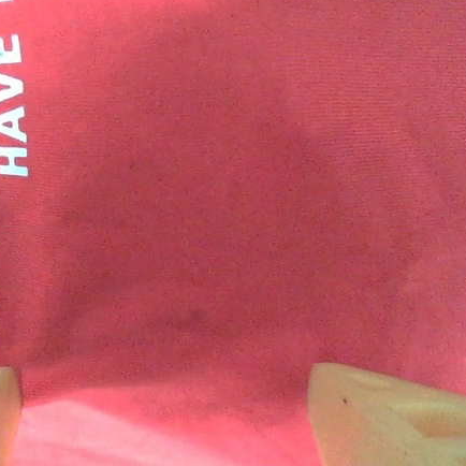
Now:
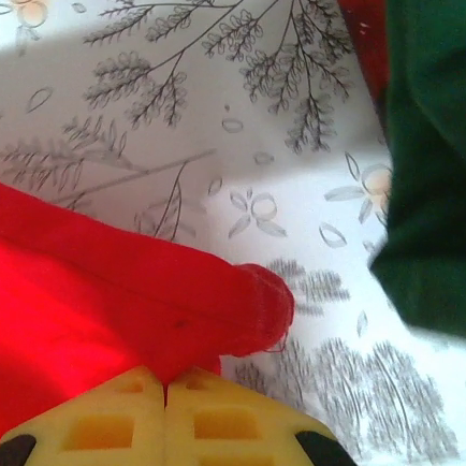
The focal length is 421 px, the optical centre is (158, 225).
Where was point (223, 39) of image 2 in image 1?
out of view
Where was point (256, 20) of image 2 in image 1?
out of view
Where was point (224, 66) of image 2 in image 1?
out of view
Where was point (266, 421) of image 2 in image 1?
on the gripper
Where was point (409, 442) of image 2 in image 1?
out of view
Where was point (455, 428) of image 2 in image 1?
out of view
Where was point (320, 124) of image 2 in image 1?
out of view
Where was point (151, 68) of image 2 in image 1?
out of view
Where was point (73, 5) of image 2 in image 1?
out of view
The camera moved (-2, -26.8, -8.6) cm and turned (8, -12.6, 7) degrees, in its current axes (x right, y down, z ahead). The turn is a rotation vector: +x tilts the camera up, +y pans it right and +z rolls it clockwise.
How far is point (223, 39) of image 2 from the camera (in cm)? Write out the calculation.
Same point in image 1: out of view, so can't triangulate
Estimated depth ~ 13.6 cm
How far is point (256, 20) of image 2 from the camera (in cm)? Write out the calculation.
Same point in image 1: out of view, so can't triangulate
Estimated depth ~ 13.4 cm
